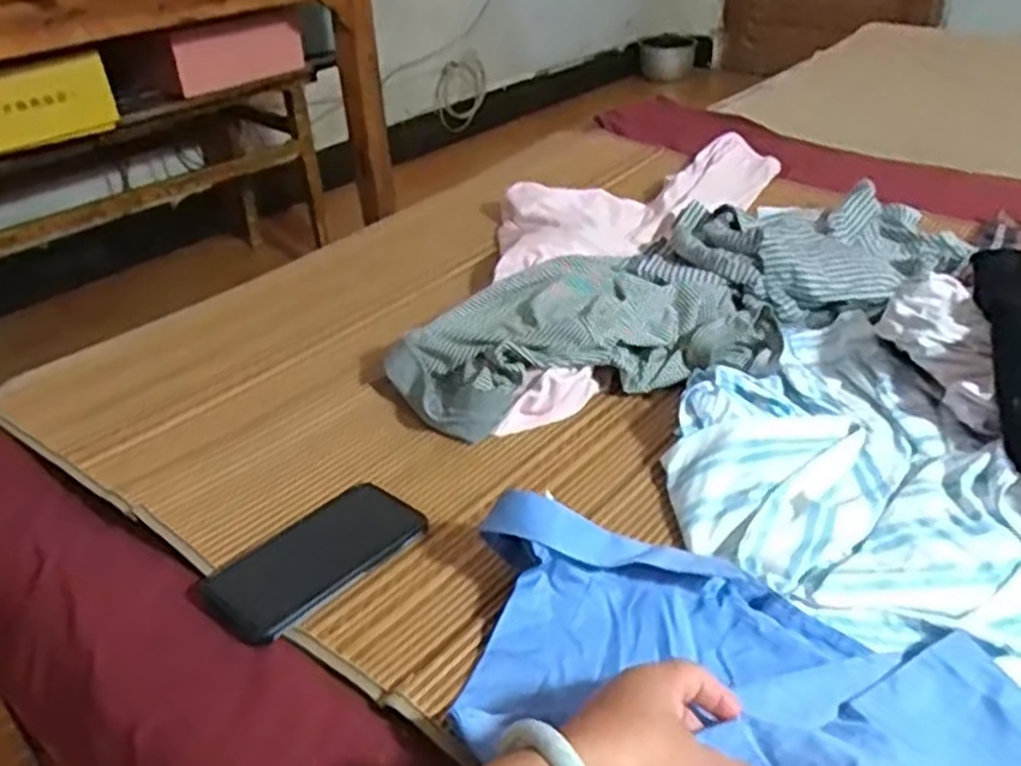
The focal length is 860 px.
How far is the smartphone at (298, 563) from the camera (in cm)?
64.3
